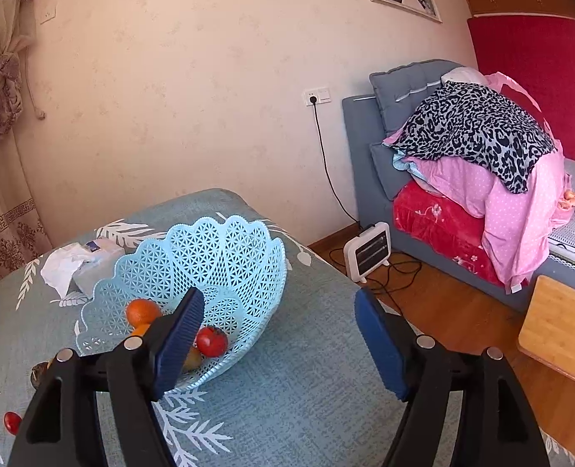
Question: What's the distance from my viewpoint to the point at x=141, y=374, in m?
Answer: 0.060 m

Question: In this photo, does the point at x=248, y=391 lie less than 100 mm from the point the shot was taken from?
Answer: no

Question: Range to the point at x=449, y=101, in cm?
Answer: 106.9 cm

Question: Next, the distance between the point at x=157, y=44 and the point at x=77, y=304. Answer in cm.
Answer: 111.9 cm

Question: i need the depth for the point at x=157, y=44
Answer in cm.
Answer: 81.1 cm

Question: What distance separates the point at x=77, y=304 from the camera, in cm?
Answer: 27.9 cm

